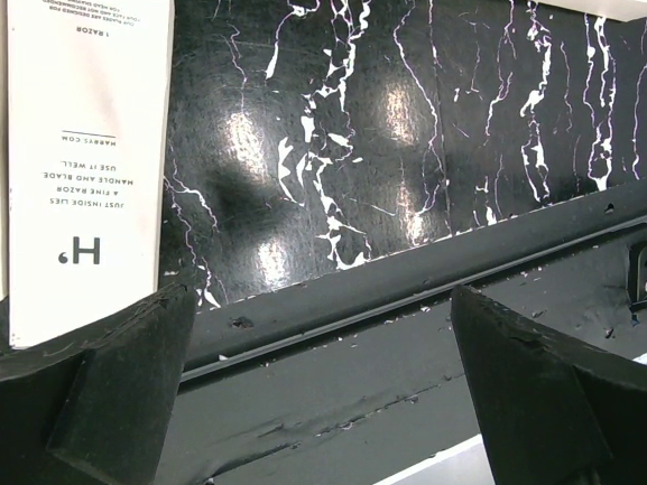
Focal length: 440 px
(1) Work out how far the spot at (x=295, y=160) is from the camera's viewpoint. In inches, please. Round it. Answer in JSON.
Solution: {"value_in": 10}
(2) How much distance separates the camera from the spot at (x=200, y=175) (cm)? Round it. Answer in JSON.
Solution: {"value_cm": 23}
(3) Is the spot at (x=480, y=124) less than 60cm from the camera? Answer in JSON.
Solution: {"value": true}
